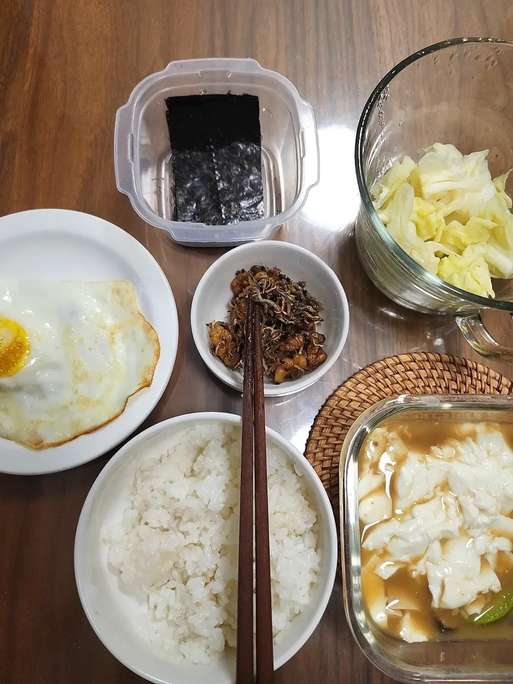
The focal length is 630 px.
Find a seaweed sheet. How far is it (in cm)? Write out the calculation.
Location: (216, 158)
Opposite edges: (209, 95), (222, 224)
Size in the image = √((222 - 209)² + (224 - 95)²) = 130 px
Physical size ≈ 7.6 cm
Distance from the camera = focal length · physical size / size in the image = 630 · 7.6 / 130 = 36.8 cm
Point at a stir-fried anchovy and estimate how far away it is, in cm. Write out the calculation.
Location: (276, 324)
Opposite edges: (231, 286), (321, 363)
Size in the image = √((321 - 231)² + (363 - 286)²) = 118 px
Physical size ≈ 6.6 cm
Distance from the camera = focal length · physical size / size in the image = 630 · 6.6 / 118 = 35.2 cm
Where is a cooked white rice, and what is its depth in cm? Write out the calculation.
Location: (207, 543)
Opposite edges: (187, 660), (230, 426)
Size in the image = √((230 - 187)² + (660 - 426)²) = 238 px
Physical size ≈ 12.4 cm
Distance from the camera = focal length · physical size / size in the image = 630 · 12.4 / 238 = 32.8 cm
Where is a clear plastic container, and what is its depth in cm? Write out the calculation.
Location: (276, 147)
Opposite edges: (114, 144), (318, 148)
Size in the image = √((318 - 114)² + (148 - 144)²) = 204 px
Physical size ≈ 11.9 cm
Distance from the camera = focal length · physical size / size in the image = 630 · 11.9 / 204 = 36.8 cm
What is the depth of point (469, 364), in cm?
36.5
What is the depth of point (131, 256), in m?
0.347
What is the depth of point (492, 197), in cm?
34.0
